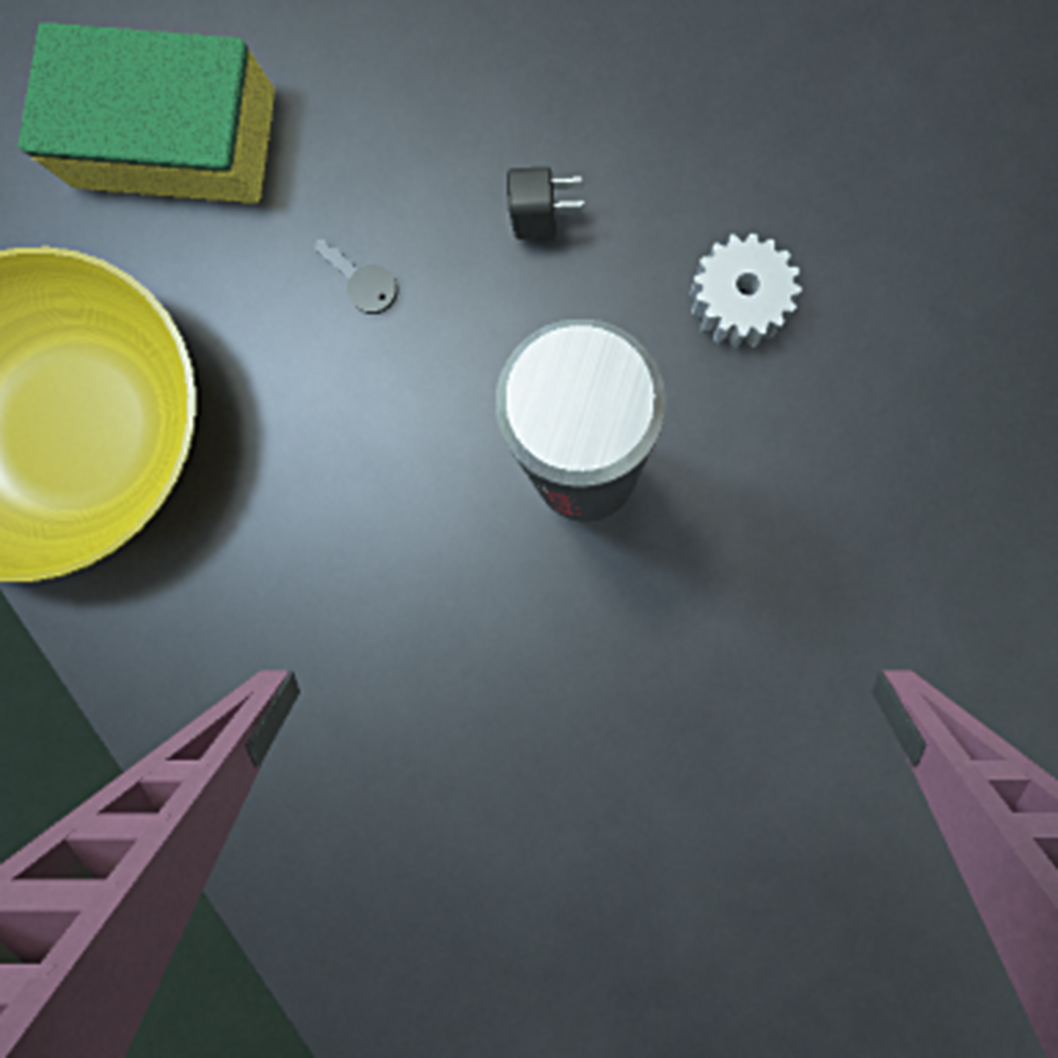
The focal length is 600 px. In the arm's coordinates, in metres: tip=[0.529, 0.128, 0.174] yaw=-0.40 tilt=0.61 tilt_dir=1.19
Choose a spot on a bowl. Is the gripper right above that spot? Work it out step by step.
Bowl: pixel (31, 414)
Spot straight below the gripper: (591, 609)
Gap right in the image ≈ -0.295 m
Gap up in the image ≈ 0.102 m
Image right, in the arm's axes = (cos(yaw), sin(yaw)) = (cos(-0.40), sin(-0.40)) = (0.921, -0.389)
Image up, in the arm's axes = (-sin(yaw), cos(yaw)) = (0.389, 0.921)
Move = gap right × image right + gap up × image up = -0.295 × (0.921, -0.389) + 0.102 × (0.389, 0.921) = (-0.232, 0.209) m
Target = tip + move = (0.529, 0.128) + (-0.232, 0.209) = (0.297, 0.337) m
Distance to move = √((-0.232)² + 0.209²) = 0.312 m
Lined up (within 0.02 m)? 0.312 ≥ 0.02, so no
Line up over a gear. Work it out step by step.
Gear: pixel (748, 276)
Spot straight below the gripper: (591, 609)
Gap right in the image ≈ 0.080 m
Gap up in the image ≈ 0.172 m
Image right, in the arm's axes = (cos(yaw), sin(yaw)) = (cos(-0.40), sin(-0.40)) = (0.921, -0.389)
Image up, in the arm's axes = (-sin(yaw), cos(yaw)) = (0.389, 0.921)
Move = gap right × image right + gap up × image up = 0.080 × (0.921, -0.389) + 0.172 × (0.389, 0.921) = (0.141, 0.127) m
Target = tip + move = (0.529, 0.128) + (0.141, 0.127) = (0.670, 0.255) m
Distance to move = √(0.141² + 0.127²) = 0.190 m
Lined up before moving (within 0.02 m)? 0.190 ≥ 0.02, so no
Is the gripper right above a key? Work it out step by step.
Key: pixel (362, 282)
Spot straight below the gripper: (591, 609)
Gap right in the image ≈ -0.122 m
Gap up in the image ≈ 0.174 m
Image right, in the arm's axes = (cos(yaw), sin(yaw)) = (cos(-0.40), sin(-0.40)) = (0.921, -0.389)
Image up, in the arm's axes = (-sin(yaw), cos(yaw)) = (0.389, 0.921)
Move = gap right × image right + gap up × image up = -0.122 × (0.921, -0.389) + 0.174 × (0.389, 0.921) = (-0.045, 0.208) m
Target = tip + move = (0.529, 0.128) + (-0.045, 0.208) = (0.484, 0.336) m
Distance to move = √((-0.045)² + 0.208²) = 0.213 m
Lined up (within 0.02 m)? 0.213 ≥ 0.02, so no
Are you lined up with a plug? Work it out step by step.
Plug: pixel (538, 202)
Spot straight below the gripper: (591, 609)
Gap right in the image ≈ -0.026 m
Gap up in the image ≈ 0.203 m
Image right, in the arm's axes = (cos(yaw), sin(yaw)) = (cos(-0.40), sin(-0.40)) = (0.921, -0.389)
Image up, in the arm's axes = (-sin(yaw), cos(yaw)) = (0.389, 0.921)
Move = gap right × image right + gap up × image up = -0.026 × (0.921, -0.389) + 0.203 × (0.389, 0.921) = (0.055, 0.197) m
Target = tip + move = (0.529, 0.128) + (0.055, 0.197) = (0.584, 0.325) m
Distance to move = √(0.055² + 0.197²) = 0.205 m
Lined up (within 0.02 m)? 0.205 ≥ 0.02, so no
